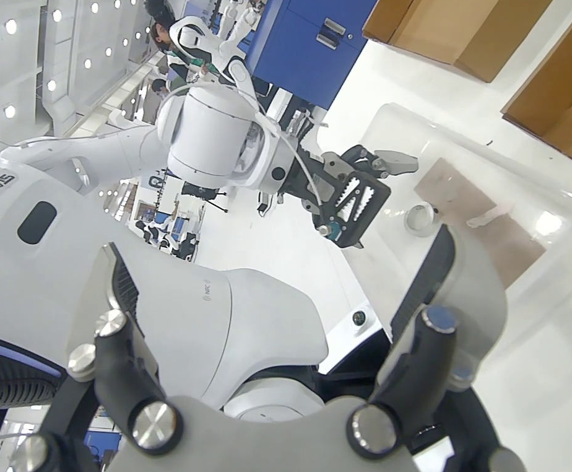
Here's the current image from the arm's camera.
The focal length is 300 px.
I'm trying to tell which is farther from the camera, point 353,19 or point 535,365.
point 353,19
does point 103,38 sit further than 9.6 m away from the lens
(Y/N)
N.
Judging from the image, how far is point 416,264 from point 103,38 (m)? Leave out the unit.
7.36
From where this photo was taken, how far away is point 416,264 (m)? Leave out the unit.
0.42
